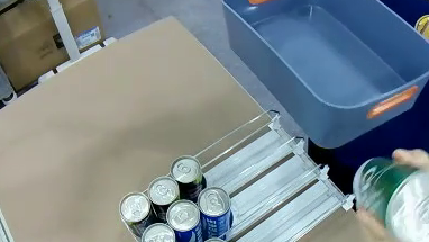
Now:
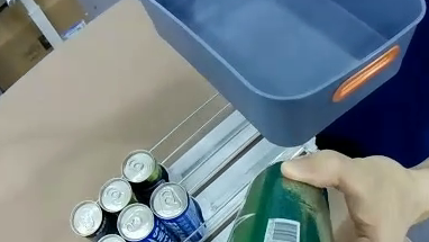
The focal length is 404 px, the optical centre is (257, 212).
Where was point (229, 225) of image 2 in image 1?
[250, 232]
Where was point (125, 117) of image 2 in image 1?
[161, 126]
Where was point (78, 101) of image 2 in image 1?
[117, 104]
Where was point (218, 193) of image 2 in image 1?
[243, 202]
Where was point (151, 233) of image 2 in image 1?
[195, 227]
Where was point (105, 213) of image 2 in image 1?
[152, 205]
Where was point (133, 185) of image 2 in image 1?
[180, 184]
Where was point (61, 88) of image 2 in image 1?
[100, 88]
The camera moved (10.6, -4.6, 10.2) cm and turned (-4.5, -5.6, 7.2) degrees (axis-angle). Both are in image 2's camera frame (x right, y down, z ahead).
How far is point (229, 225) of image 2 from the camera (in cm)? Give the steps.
Match in image 1: (250, 232)
Lens distortion: small
With the camera's turn undone = (250, 232) rotated by (4.5, 5.6, -7.2) degrees = (290, 199)
Disparity in x = 290 − 229 = 61 px
Pixels from centre = 290 − 257 = 33 px
Depth = (focal length × move right − pixels from centre × move ahead) / disparity = (404 × 10.6 − 33 × 10.2) / 61 = (4282.4 − 336.6) / 61 = 3945.8 / 61 = 64.7 cm
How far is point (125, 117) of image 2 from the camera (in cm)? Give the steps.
Match in image 1: (161, 126)
Lens distortion: too large to triangulate
Depth ≈ 73.4 cm
